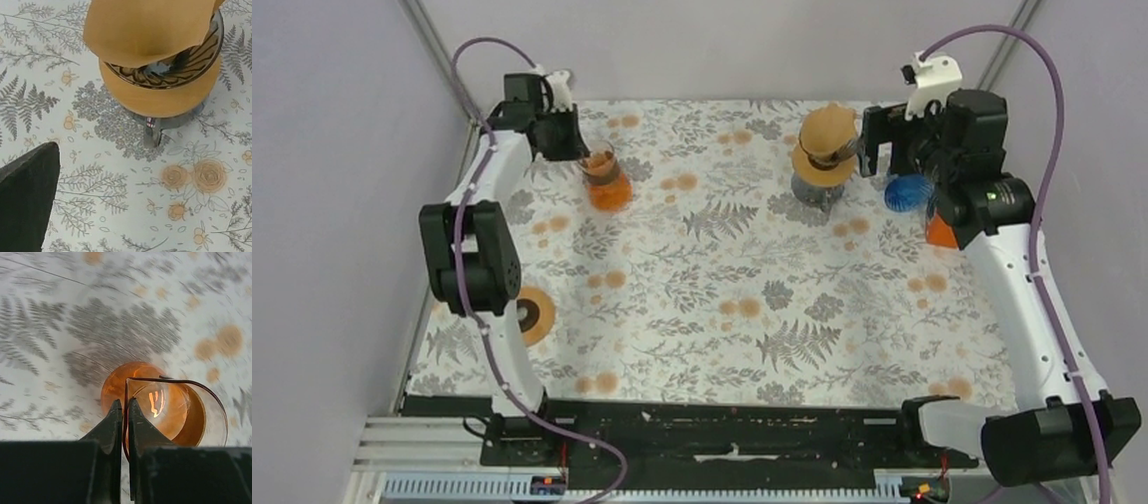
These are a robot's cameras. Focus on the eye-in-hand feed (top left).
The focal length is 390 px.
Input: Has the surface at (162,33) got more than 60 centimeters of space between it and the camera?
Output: no
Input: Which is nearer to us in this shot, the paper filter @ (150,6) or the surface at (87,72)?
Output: the paper filter @ (150,6)
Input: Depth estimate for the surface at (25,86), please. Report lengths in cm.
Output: roughly 50.5 centimeters
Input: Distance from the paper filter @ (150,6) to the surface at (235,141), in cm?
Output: roughly 20.1 centimeters
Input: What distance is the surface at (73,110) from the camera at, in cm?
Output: roughly 49.0 centimeters
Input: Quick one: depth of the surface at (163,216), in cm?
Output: roughly 44.6 centimeters
